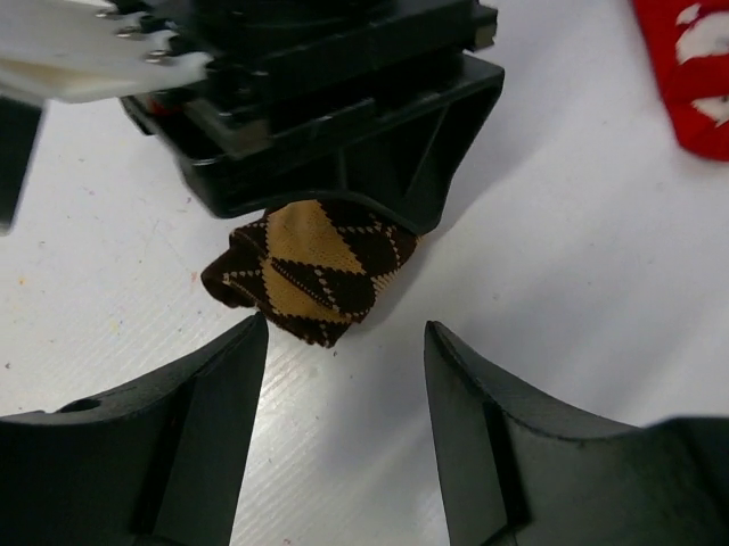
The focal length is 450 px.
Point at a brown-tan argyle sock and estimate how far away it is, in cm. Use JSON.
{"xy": [314, 262], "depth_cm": 17.2}
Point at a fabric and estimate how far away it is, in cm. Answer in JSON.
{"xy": [685, 31], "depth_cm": 22.0}
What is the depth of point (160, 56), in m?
0.094
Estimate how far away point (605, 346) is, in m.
0.205
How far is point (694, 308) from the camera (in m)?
0.206
